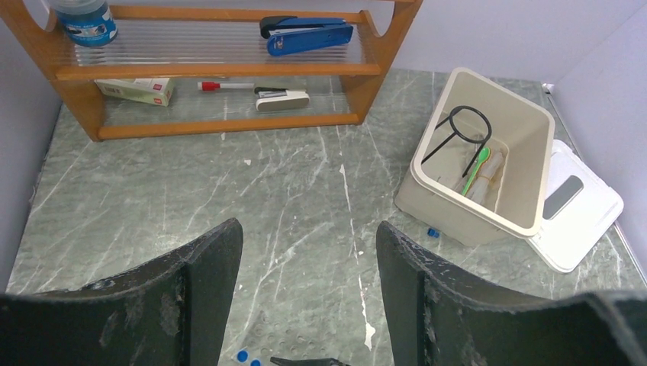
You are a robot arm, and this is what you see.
- the beige bin at pixel (477,224) L-R distance from jaws (cm; positive means left): -24.9
